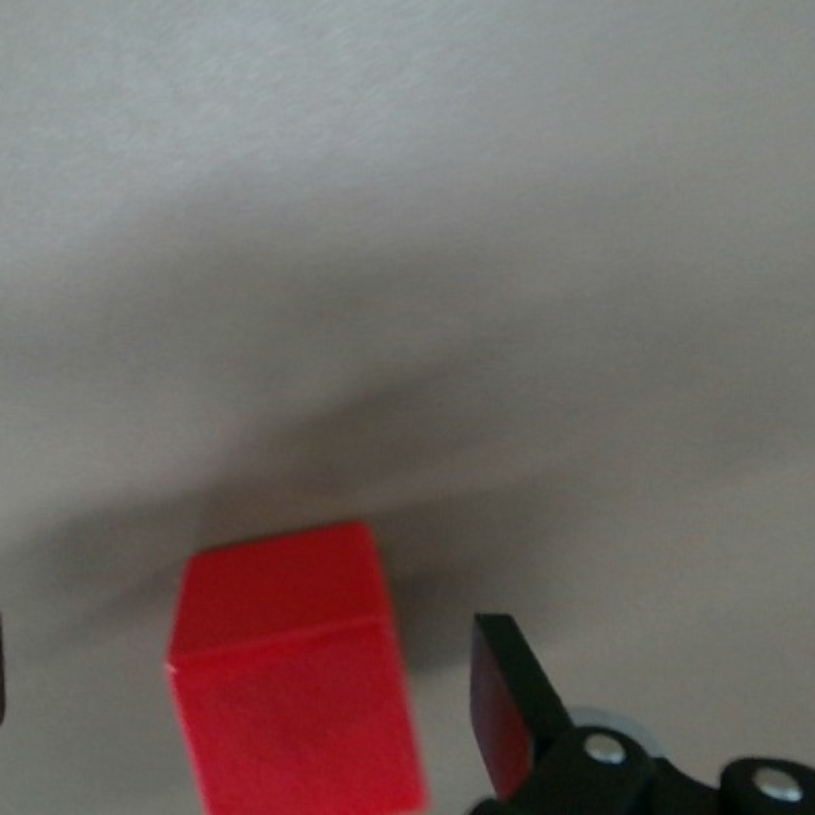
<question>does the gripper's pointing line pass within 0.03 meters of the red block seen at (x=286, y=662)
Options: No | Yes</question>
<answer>Yes</answer>
